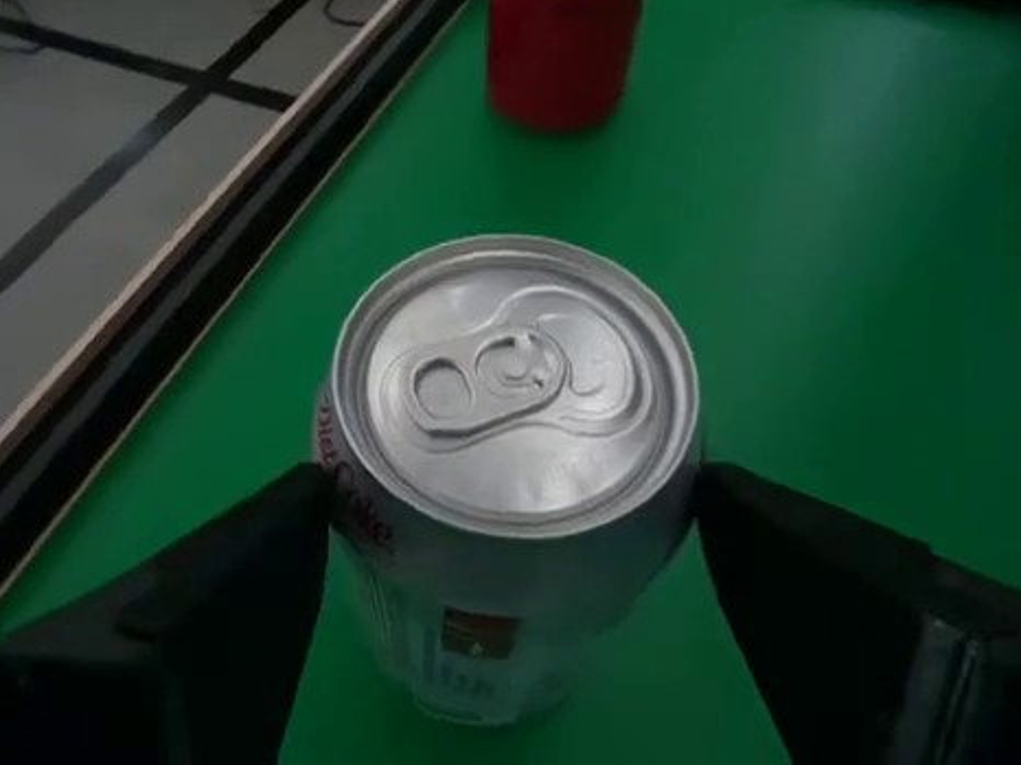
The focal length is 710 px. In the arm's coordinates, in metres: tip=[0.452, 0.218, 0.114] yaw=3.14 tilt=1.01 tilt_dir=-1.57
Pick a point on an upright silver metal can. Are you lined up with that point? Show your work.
Upright silver metal can: pixel (509, 450)
Where the gripper would land if lowered straight down: (508, 501)
Error right in the image: about -0.001 m
Error up in the image: about -0.001 m
Image right, in the arm's axes = (cos(yaw), sin(yaw)) = (cos(3.14), sin(3.14)) = (-1.000, 0.002)
Image up, in the arm's axes = (-sin(yaw), cos(yaw)) = (-0.002, -1.000)
Move = error right * image right + error up * image up = -0.001 * (-1.000, 0.002) + (-0.001) * (-0.002, -1.000) = (0.001, 0.001) m
Goal = tip + move = (0.452, 0.218) + (0.001, 0.001) = (0.453, 0.219) m
Distance to move = sqrt(0.001^2 + 0.001^2) = 0.001 m
Lined up (within 0.02 m)? 0.001 < 0.02, so yes
